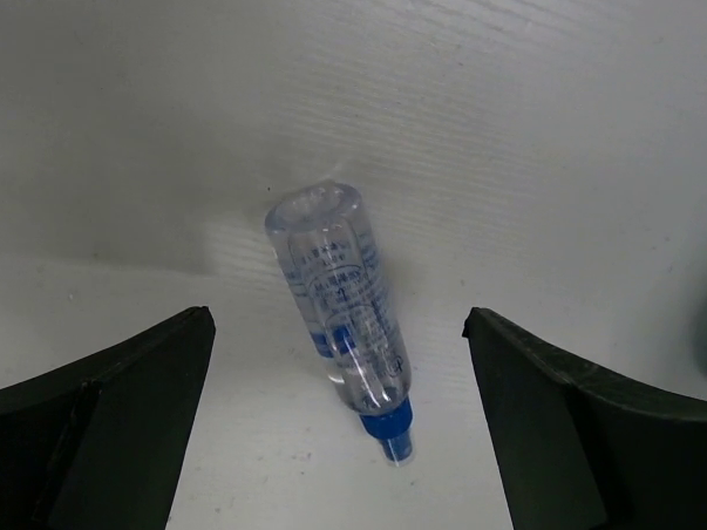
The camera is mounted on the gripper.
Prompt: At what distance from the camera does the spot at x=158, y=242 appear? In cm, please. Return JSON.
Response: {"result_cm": 15.3}

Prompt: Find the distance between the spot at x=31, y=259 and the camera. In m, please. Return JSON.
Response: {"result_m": 0.148}

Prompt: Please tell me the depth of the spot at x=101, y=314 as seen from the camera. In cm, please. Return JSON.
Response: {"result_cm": 16.3}

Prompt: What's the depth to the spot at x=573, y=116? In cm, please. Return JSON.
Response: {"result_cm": 15.8}

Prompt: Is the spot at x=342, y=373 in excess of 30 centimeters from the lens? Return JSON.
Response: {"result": false}

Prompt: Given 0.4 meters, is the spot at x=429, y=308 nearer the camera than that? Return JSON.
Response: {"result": true}

